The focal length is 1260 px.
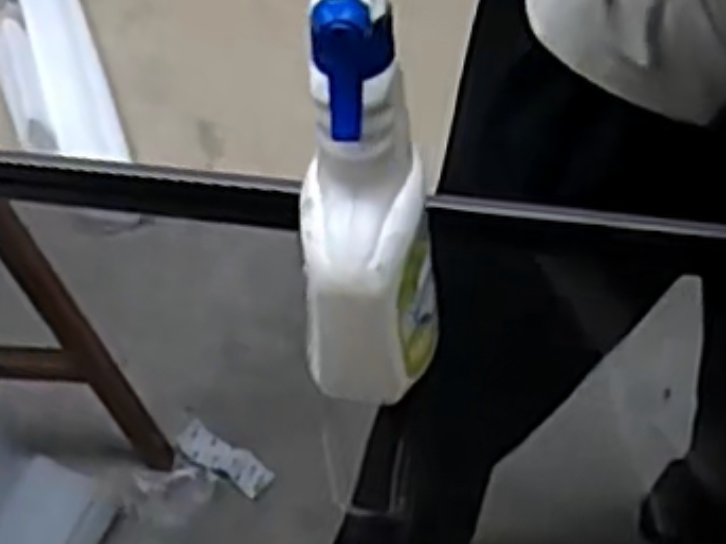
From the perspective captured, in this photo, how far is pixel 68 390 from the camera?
1635mm

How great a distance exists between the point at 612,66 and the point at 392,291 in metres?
0.283

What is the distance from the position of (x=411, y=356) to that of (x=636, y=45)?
271 millimetres

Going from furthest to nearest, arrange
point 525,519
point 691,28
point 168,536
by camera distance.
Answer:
1. point 168,536
2. point 525,519
3. point 691,28

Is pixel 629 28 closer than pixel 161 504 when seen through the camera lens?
Yes

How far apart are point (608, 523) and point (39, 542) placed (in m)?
0.673

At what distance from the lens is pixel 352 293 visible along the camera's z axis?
55.2cm

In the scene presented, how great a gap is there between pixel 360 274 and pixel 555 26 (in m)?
0.287

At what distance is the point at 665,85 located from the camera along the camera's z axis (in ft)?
2.510

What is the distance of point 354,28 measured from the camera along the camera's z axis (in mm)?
426

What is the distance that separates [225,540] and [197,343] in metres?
0.288

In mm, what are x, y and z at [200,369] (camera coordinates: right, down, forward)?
(-219, 131, 1686)

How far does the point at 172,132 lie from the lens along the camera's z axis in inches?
81.49

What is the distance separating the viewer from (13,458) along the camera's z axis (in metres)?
1.562

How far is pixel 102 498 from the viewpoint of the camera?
1.554 metres

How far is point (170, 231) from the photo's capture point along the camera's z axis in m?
1.690

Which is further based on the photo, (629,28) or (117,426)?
(117,426)

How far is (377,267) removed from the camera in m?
0.546

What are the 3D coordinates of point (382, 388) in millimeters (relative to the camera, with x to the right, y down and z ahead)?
(9, 56, 604)

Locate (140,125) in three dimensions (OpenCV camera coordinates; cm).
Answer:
(-36.1, -23.7, 204.0)

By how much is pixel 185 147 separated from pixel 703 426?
1035mm

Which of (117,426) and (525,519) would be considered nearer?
(525,519)

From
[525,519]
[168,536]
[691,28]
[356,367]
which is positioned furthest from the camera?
[168,536]
